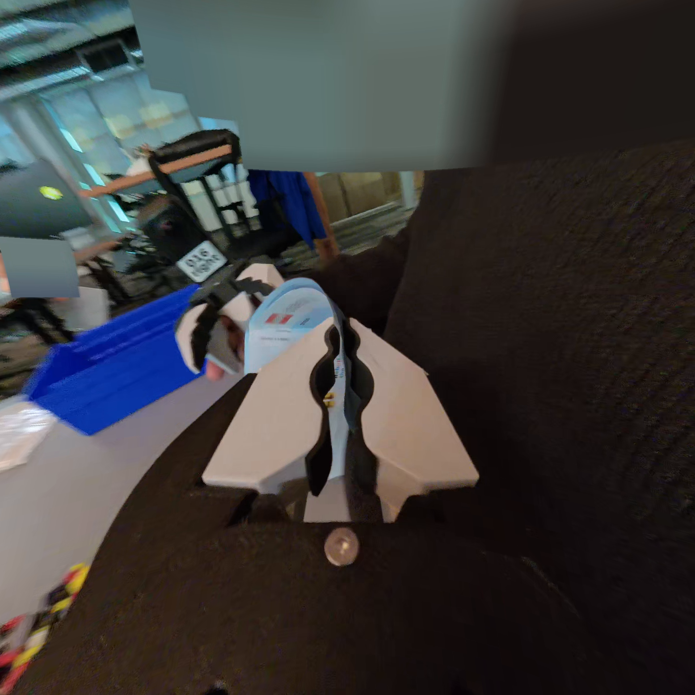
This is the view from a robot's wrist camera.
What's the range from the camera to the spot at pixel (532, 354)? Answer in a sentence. The z-distance from the camera to the spot at pixel (532, 354) is 139 mm.
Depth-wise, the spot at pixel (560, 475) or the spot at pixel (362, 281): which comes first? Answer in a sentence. Out of the spot at pixel (560, 475) and the spot at pixel (362, 281), closest to the camera is the spot at pixel (560, 475).
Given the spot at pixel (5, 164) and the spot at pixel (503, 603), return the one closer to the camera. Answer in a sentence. Between the spot at pixel (503, 603) and the spot at pixel (5, 164), the nearer to the camera turns out to be the spot at pixel (503, 603).
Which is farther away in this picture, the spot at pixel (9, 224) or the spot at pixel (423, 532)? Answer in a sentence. When the spot at pixel (9, 224) and the spot at pixel (423, 532) are compared by camera distance, the farther is the spot at pixel (9, 224).
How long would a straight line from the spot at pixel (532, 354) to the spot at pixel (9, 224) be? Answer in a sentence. From the spot at pixel (532, 354) to the spot at pixel (9, 224) it is 6941 mm.
